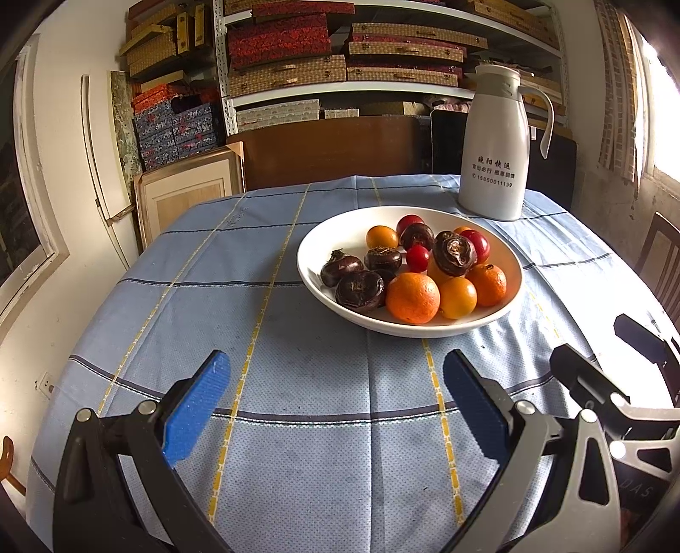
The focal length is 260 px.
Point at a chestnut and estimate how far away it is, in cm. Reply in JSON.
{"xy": [341, 263], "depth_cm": 24.7}
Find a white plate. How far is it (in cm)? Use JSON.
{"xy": [343, 231], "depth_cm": 35.5}
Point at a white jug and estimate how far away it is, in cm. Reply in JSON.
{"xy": [494, 167], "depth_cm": 37.0}
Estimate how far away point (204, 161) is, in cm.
102.8
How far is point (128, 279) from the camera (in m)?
0.334
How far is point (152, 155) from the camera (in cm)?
107.7
